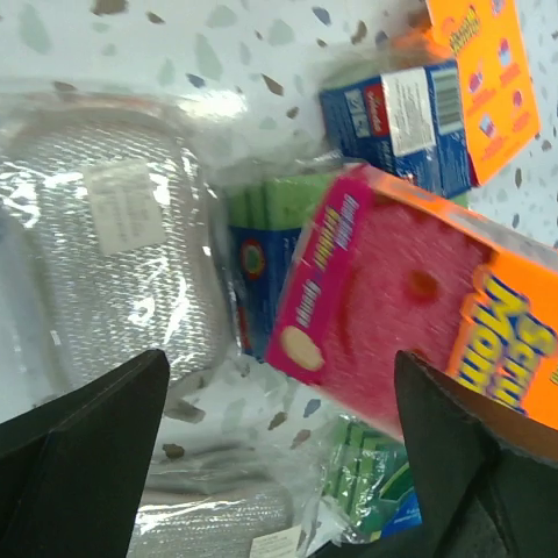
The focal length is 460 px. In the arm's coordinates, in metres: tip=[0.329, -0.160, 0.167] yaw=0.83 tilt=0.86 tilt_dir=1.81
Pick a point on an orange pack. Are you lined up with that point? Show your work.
Orange pack: pixel (480, 31)
Going straight down, the gripper lands at: (180, 304)
Error right in the picture ≈ 0.247 m
Error up in the picture ≈ 0.184 m
Picture right, in the arm's axes = (cos(yaw), sin(yaw)) = (cos(0.83), sin(0.83)) = (0.675, 0.738)
Picture up, in the arm's axes = (-sin(yaw), cos(yaw)) = (-0.738, 0.675)
Move = error right × picture right + error up × picture up = 0.247 × (0.675, 0.738) + 0.184 × (-0.738, 0.675) = (0.031, 0.306) m
Goal = tip + move = (0.329, -0.160) + (0.031, 0.306) = (0.360, 0.146) m
Distance to move = √(0.031² + 0.306²) = 0.308 m
Lined up (within 0.02 m)? 0.308 ≥ 0.02, so no
